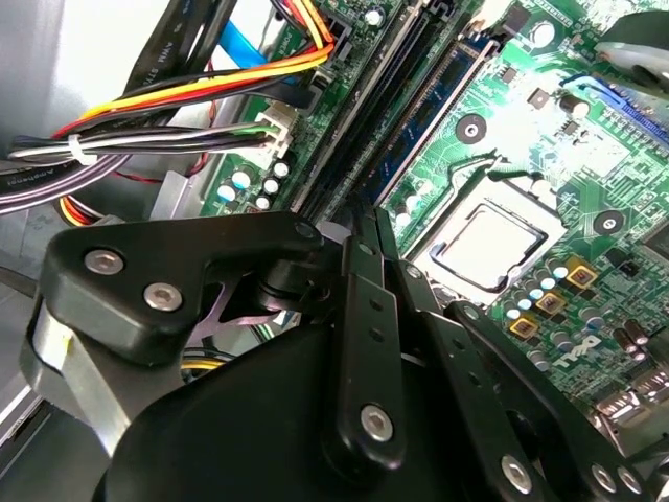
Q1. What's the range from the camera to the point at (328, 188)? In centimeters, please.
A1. From where the picture was taken, the point at (328, 188) is about 17.6 centimetres away.

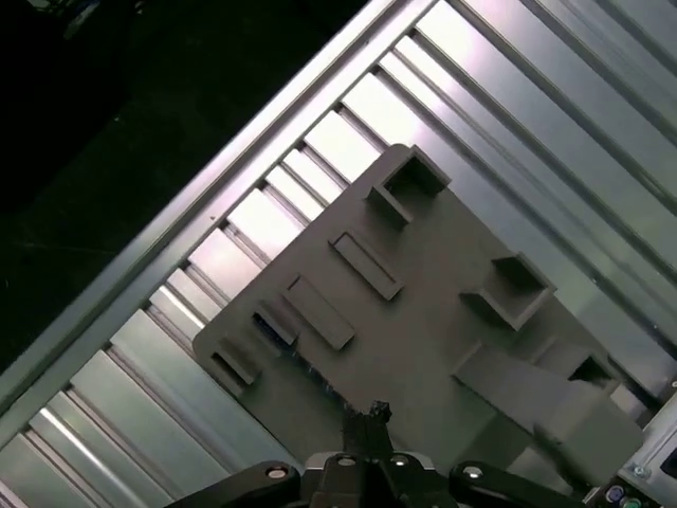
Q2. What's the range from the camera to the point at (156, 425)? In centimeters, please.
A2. From where the picture was taken, the point at (156, 425) is about 29.0 centimetres away.

